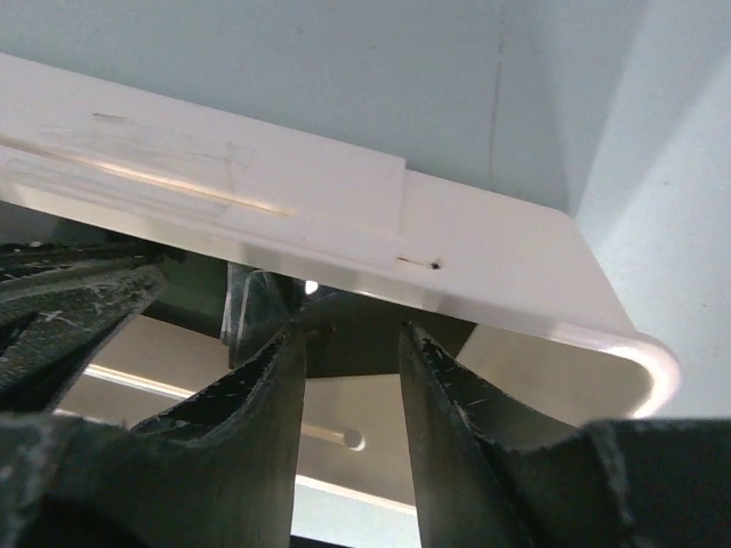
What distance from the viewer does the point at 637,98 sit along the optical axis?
5.13 inches

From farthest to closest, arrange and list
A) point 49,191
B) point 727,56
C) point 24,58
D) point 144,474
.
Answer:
1. point 24,58
2. point 727,56
3. point 49,191
4. point 144,474

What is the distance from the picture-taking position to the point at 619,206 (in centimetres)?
15.0

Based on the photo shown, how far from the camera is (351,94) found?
140 mm

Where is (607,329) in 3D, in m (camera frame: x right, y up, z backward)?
(0.050, -0.011, -0.103)

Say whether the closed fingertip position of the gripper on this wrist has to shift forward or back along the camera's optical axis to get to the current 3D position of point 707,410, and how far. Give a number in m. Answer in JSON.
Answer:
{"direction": "forward", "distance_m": 0.052}

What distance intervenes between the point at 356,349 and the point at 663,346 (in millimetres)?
99

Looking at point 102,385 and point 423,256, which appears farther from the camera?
point 102,385

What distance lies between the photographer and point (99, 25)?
137 millimetres

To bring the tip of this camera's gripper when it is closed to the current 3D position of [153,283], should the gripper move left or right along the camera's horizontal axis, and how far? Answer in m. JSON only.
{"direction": "left", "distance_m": 0.057}

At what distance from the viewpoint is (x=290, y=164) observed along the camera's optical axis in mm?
129

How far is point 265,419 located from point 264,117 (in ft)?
0.322

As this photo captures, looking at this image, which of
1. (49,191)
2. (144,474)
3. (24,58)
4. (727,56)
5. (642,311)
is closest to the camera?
(144,474)

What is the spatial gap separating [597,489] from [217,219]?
0.281ft

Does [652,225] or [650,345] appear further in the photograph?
[652,225]

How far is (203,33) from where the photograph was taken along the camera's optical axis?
13.4cm

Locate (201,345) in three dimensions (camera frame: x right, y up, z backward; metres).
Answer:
(-0.059, -0.026, -0.175)

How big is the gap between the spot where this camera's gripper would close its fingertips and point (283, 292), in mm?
25

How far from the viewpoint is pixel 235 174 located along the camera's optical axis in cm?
11.8

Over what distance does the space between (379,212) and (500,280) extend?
33 mm

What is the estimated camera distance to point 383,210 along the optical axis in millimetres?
121

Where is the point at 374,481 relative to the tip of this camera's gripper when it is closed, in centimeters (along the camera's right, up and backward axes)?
(0.7, -4.9, -0.7)

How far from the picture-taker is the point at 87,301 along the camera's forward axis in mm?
120

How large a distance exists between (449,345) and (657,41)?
0.114 meters

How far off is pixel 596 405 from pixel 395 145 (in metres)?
0.090

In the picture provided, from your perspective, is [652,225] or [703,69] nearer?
[703,69]

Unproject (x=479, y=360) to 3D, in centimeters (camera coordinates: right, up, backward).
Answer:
(4.4, -3.3, -19.0)
